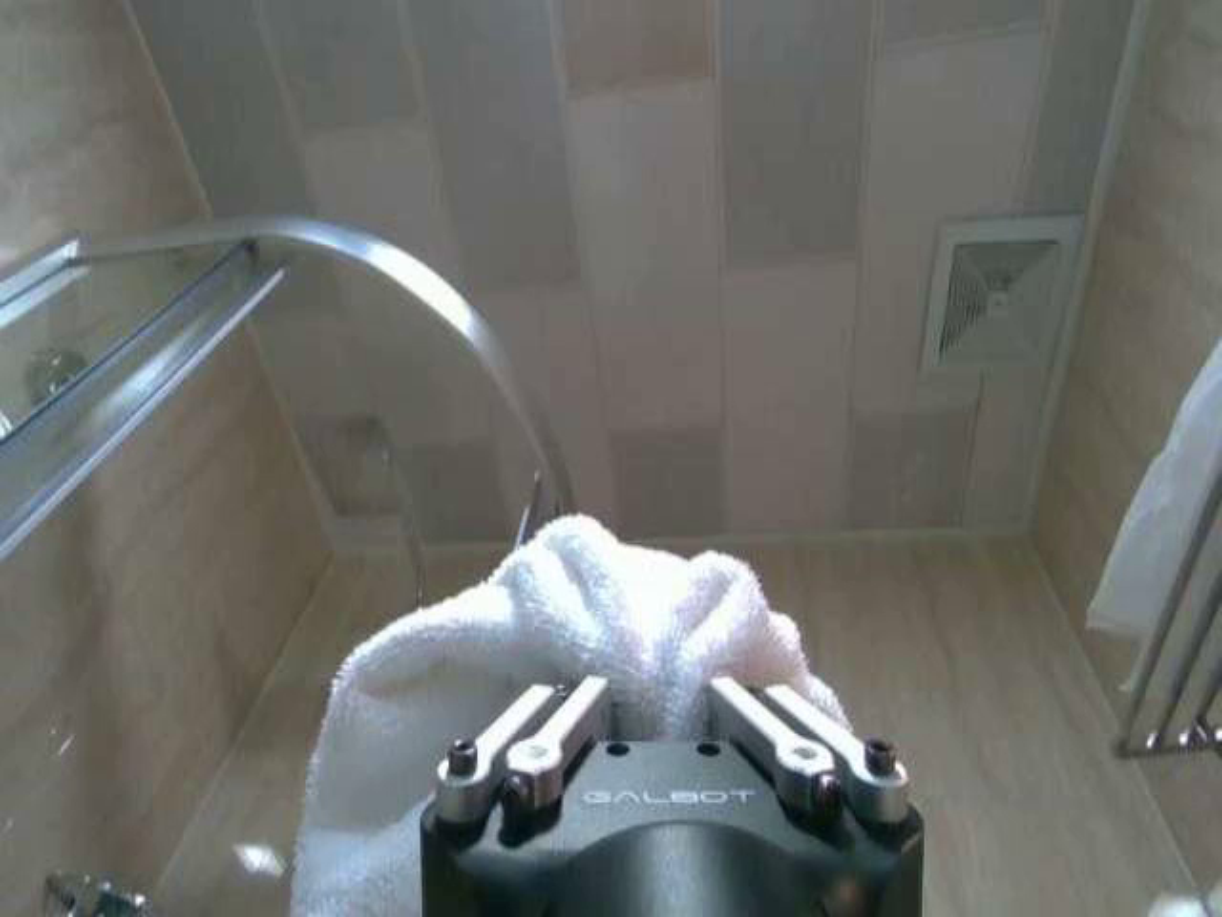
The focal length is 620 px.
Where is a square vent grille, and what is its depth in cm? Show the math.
Position in the image: (1003, 272)
Endpoints: (932, 286), (1063, 301)
Apparent span = sqrt((1063 - 932)^2 + (301 - 286)^2) = 132 px
True span ≈ 28.8 cm
Distance from the camera = focal length * true span / apparent span = 620 * 28.8 / 132 = 135.3 cm
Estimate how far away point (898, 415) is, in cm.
156.1
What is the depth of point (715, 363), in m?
1.55
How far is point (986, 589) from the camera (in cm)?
158.0
